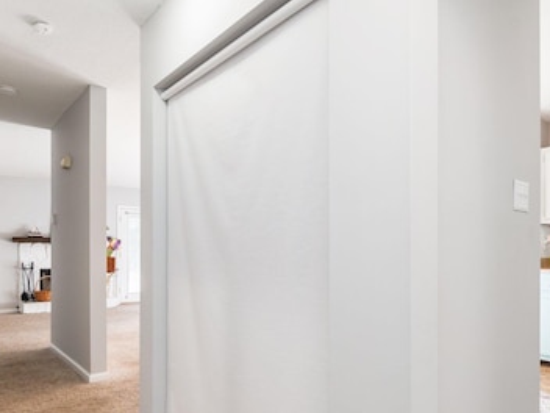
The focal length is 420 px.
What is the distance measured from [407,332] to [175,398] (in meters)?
1.83

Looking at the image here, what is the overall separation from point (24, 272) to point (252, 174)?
27.3ft

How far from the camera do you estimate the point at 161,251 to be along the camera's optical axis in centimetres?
266

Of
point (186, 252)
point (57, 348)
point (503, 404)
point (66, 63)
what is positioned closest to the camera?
point (503, 404)

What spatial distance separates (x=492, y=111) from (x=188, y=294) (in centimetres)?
176

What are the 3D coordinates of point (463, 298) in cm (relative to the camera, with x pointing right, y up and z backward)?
(65, -31, -135)

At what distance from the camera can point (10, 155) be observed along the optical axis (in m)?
7.11

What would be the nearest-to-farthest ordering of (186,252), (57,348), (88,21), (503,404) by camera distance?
(503,404) → (186,252) → (88,21) → (57,348)

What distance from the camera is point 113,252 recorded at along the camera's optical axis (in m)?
9.57

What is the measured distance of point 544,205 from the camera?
164 inches

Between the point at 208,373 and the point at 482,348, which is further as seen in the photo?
the point at 208,373

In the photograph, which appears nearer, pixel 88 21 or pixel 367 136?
pixel 367 136

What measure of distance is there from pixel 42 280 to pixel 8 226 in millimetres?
1166

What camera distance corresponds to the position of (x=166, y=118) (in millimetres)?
2777

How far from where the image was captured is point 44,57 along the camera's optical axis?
11.9 feet

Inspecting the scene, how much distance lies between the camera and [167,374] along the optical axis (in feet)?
8.37

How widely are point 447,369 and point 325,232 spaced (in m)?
0.63

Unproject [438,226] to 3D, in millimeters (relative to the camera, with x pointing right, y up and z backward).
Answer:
(507, -62, -1254)

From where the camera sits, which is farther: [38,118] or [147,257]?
[38,118]

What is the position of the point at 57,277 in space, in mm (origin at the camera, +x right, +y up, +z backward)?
(-2308, -813, -4935)

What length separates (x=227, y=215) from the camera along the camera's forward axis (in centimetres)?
210

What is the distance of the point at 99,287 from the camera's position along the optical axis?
156 inches

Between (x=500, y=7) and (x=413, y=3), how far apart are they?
0.74 metres
